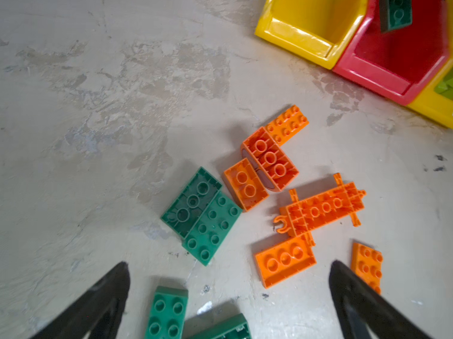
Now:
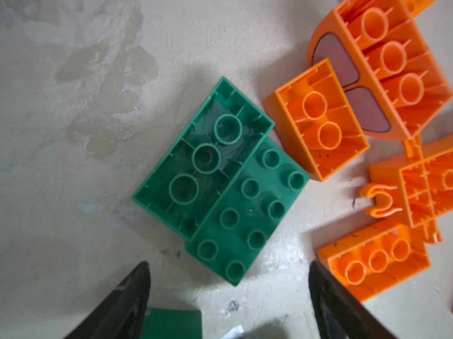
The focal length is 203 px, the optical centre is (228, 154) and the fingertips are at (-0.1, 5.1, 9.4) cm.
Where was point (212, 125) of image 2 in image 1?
[196, 186]
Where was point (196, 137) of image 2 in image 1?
[189, 192]
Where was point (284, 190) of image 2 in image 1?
[228, 216]
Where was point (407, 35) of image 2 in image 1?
[276, 149]
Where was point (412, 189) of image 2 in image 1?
[294, 216]
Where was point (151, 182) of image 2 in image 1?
[168, 211]
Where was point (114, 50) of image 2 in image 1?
[154, 154]
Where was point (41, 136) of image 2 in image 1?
[118, 193]
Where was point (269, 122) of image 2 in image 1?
[220, 184]
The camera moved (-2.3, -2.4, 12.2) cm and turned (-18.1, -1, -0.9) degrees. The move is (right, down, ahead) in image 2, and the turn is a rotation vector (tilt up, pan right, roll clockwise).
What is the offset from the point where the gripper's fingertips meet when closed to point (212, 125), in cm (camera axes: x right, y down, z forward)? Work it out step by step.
Match in image 1: (196, 186)
Lens distortion: small, but non-square pixels can throw off triangulation
Depth ≈ 9.5 cm
Right of the camera = (x - centre x) · depth / focal length = (212 - 228) · 9.5 / 203 = -0.7 cm
Down from the camera = (y - centre y) · depth / focal length = (125 - 154) · 9.5 / 203 = -1.4 cm
Offset = (right, down, depth) - fingertips = (-0.7, -1.4, 9.5) - (-0.1, 5.1, 9.4) = (-0.6, -6.5, 0.1) cm
Between the fingers? no
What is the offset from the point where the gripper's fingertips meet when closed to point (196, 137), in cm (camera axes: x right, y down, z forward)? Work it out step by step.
Match in image 1: (189, 192)
Lens distortion: small, but non-square pixels can throw off triangulation
Depth ≈ 9.4 cm
Right of the camera = (x - centre x) · depth / focal length = (196 - 228) · 9.4 / 203 = -1.5 cm
Down from the camera = (y - centre y) · depth / focal length = (137 - 154) · 9.4 / 203 = -0.8 cm
Offset = (right, down, depth) - fingertips = (-1.5, -0.8, 9.4) - (-0.1, 5.1, 9.4) = (-1.4, -5.9, 0.0) cm
Between the fingers? no
